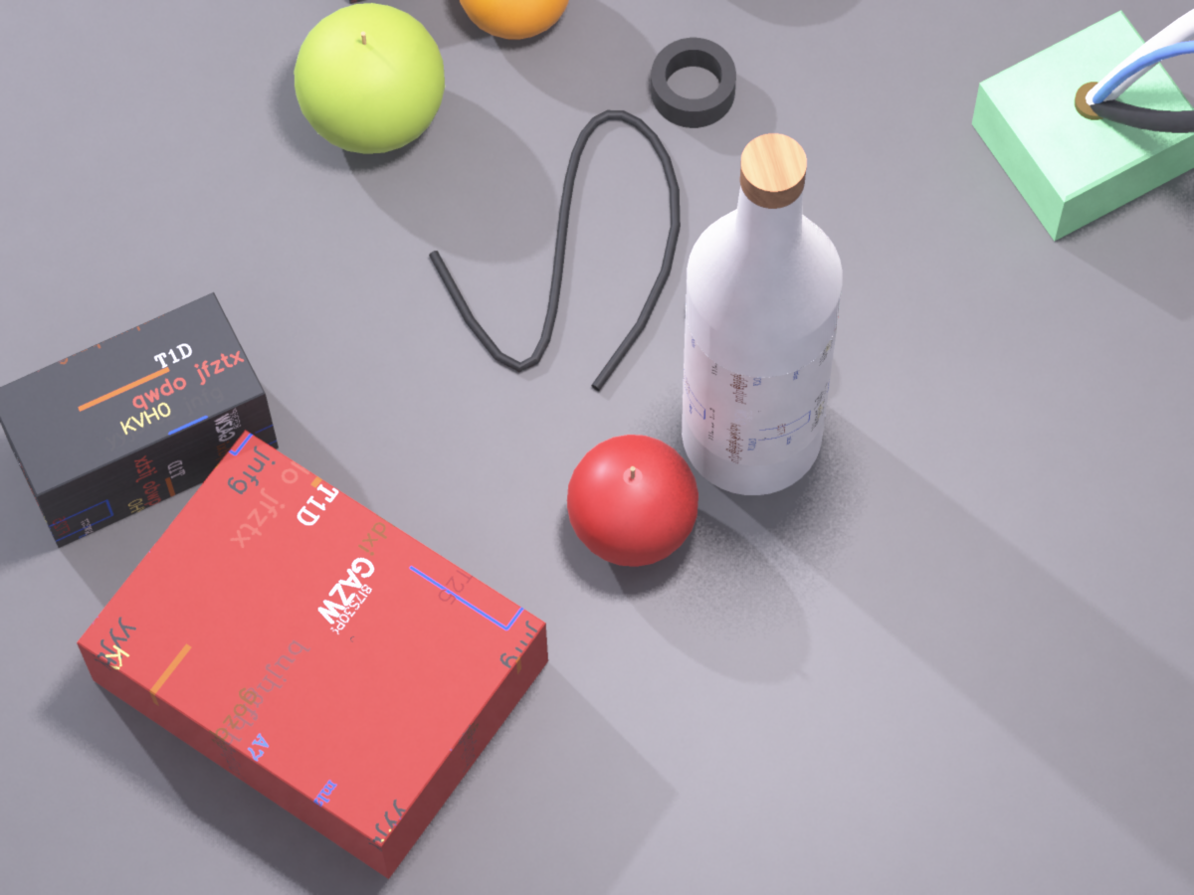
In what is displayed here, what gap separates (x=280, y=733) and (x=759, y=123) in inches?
18.04

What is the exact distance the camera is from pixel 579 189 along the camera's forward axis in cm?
184.9

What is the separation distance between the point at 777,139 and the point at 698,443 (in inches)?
10.55

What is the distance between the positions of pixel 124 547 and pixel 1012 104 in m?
0.537

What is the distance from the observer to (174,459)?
5.703 feet

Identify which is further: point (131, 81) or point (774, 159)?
point (131, 81)

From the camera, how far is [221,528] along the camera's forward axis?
170.5 cm

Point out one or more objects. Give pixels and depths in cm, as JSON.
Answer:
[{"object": "box", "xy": [133, 418], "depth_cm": 171.6}]

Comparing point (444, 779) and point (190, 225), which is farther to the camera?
point (190, 225)

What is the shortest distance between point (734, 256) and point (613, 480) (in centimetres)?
18.2

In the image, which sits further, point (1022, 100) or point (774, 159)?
point (1022, 100)

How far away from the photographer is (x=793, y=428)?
5.588ft

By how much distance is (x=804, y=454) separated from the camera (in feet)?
5.739

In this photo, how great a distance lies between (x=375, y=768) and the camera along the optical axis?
165.3cm

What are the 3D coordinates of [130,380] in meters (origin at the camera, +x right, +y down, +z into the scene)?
(-0.242, -0.035, 1.724)

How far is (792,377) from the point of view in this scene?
164.2cm

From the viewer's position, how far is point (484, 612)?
5.530 feet

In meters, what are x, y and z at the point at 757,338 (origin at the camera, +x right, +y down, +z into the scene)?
(0.078, -0.053, 1.600)
